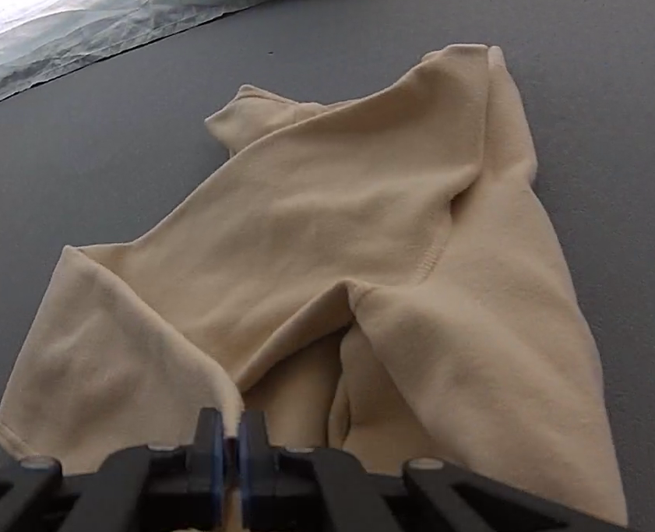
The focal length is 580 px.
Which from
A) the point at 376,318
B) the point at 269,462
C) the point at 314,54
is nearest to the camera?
the point at 269,462

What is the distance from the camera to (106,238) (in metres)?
0.343

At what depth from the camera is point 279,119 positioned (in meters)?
0.292

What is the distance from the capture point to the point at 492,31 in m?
0.338

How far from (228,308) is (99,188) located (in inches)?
7.50

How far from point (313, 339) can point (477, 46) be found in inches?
6.61

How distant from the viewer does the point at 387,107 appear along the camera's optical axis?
26.3cm

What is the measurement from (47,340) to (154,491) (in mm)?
168

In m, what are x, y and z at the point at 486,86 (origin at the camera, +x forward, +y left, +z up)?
(0.261, -0.078, 0.085)

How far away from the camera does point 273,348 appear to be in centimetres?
20.0

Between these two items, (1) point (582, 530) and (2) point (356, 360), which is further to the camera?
(2) point (356, 360)

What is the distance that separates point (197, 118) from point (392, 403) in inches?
10.61

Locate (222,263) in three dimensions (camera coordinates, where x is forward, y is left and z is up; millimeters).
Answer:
(266, 49, 1)

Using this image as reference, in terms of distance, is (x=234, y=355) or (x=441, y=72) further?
(x=441, y=72)

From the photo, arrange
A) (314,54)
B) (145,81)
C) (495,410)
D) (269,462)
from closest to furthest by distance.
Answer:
(269,462) < (495,410) < (314,54) < (145,81)

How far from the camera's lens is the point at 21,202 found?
0.412 meters

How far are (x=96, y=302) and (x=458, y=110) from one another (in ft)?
0.585

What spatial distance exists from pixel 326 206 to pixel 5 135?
42.3cm

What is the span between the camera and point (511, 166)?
242mm

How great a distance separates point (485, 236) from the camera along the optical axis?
0.686ft

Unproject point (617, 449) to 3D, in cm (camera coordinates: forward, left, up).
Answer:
(18.2, -10.6, -6.3)

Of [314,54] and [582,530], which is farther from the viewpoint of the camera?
[314,54]

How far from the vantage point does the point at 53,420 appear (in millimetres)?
213
